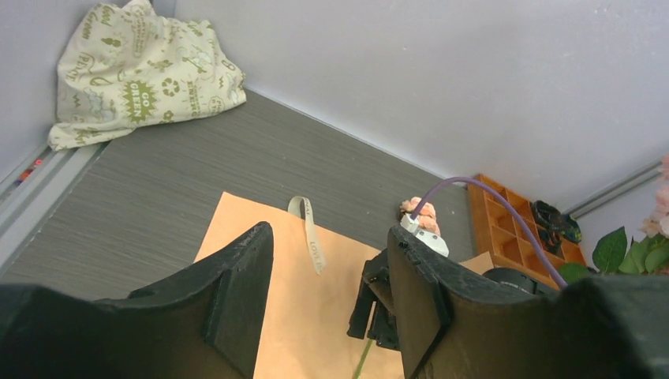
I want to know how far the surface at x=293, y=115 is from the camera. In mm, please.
771 mm
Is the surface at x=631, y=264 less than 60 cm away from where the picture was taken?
Yep
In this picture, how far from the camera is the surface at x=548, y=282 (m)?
0.768 m
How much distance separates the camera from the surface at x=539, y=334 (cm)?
4.4 cm
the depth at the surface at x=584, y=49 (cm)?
65.2 cm
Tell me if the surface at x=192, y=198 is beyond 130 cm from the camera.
Nope
